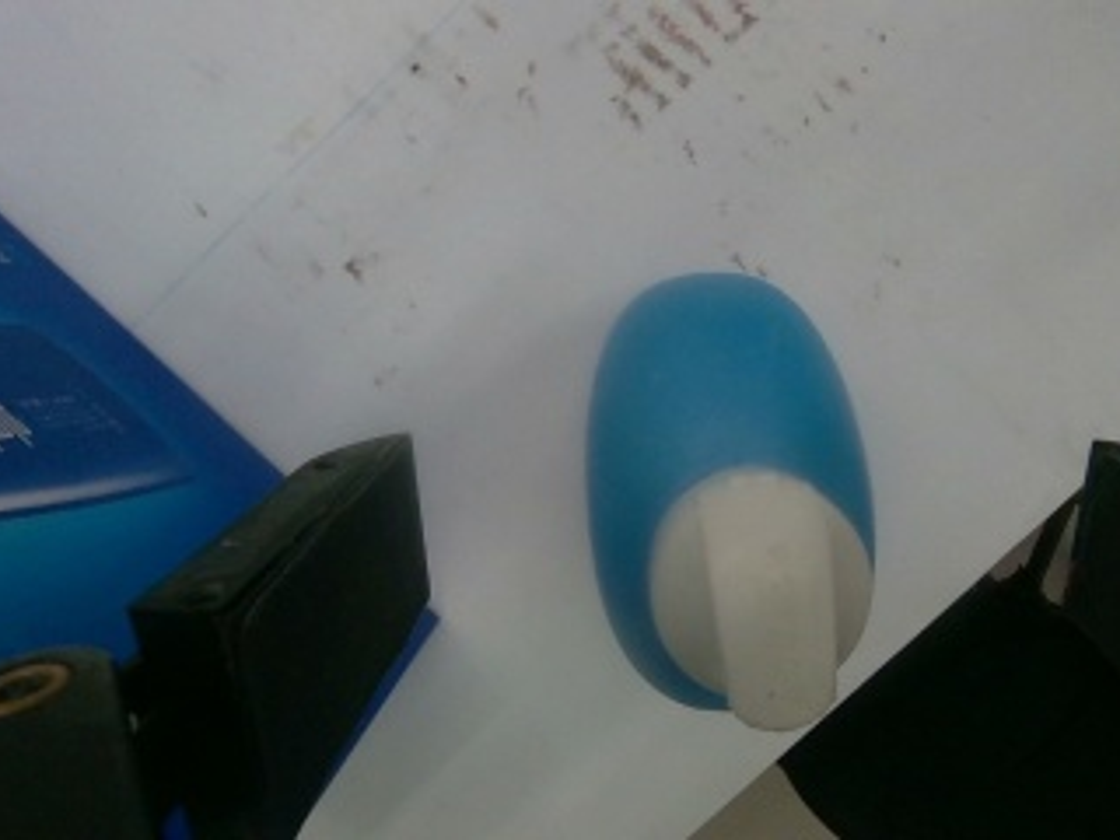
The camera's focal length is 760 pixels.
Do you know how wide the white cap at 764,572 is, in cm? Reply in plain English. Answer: A grasp on the white cap at 764,572 requires a jaw opening of about 3.2 cm.
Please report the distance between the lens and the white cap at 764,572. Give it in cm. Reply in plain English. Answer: The distance from the camera to the white cap at 764,572 is 10.2 cm.
